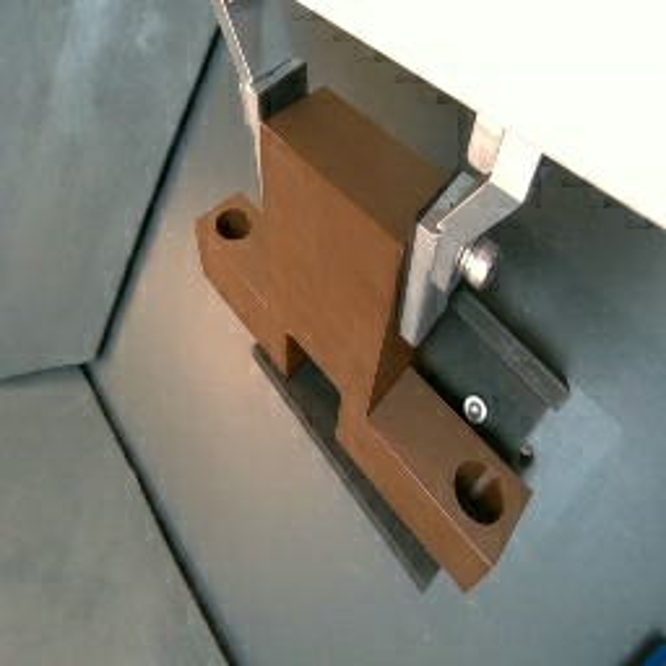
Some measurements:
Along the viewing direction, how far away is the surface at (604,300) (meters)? approx. 0.168 m
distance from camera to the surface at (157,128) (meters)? approx. 0.286 m
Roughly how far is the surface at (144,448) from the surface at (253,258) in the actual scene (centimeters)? approx. 18.0 cm
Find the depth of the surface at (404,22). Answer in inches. approx. 3.0 in
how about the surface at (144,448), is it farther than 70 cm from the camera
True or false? false
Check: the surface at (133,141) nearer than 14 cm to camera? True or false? false
